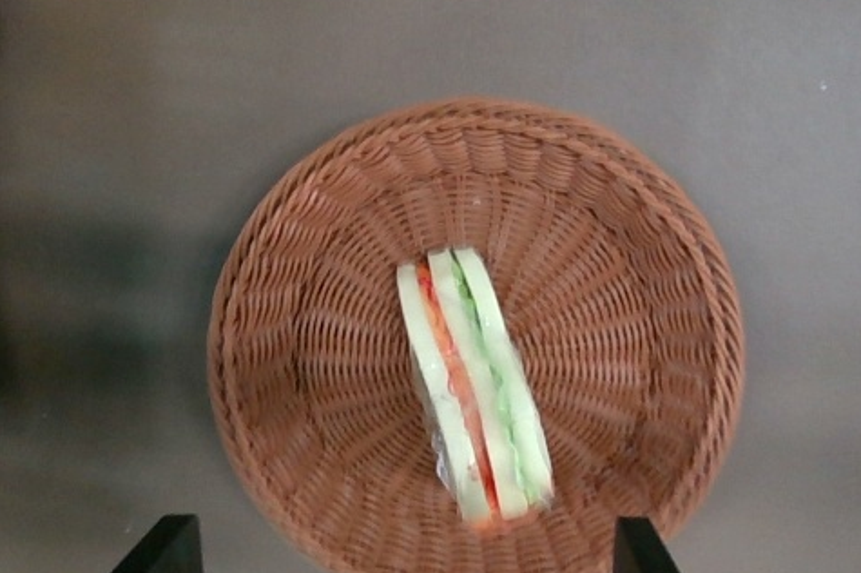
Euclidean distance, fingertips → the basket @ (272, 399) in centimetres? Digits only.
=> 27.3
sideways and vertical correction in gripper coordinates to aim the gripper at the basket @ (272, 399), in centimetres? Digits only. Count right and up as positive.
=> [-10.0, -4.8]
